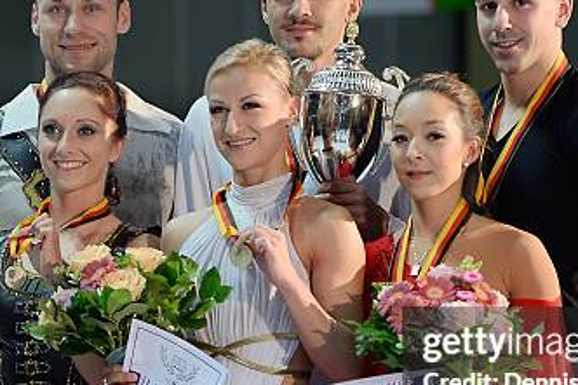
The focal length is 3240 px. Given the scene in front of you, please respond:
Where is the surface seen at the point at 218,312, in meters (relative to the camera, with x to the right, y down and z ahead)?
(-0.14, 0.24, 6.42)

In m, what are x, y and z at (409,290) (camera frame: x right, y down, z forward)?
(0.22, 0.18, 5.98)

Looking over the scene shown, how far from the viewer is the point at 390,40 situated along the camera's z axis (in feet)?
58.0

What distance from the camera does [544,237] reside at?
697cm

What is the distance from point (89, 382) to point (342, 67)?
2.99 ft

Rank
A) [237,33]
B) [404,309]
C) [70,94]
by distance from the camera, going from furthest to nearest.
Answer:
1. [237,33]
2. [70,94]
3. [404,309]

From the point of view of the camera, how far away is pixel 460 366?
5.91 m

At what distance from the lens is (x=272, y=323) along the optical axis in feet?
20.9

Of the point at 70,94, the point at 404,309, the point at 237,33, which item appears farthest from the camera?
the point at 237,33

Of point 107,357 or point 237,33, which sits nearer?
point 107,357

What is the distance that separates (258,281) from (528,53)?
1.07 m

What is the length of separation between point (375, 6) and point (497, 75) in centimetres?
102

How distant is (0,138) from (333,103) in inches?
53.7

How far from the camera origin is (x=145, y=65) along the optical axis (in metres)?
17.8

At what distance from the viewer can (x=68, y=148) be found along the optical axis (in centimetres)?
687

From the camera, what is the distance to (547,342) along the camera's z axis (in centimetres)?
621

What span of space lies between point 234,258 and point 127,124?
63.2 inches

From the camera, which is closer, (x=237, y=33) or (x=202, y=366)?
(x=202, y=366)

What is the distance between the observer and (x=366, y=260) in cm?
655

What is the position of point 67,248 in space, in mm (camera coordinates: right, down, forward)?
(-471, 118, 6873)

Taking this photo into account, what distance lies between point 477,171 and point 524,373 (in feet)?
2.40

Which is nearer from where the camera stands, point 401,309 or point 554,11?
point 401,309

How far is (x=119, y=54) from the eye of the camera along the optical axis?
1782cm
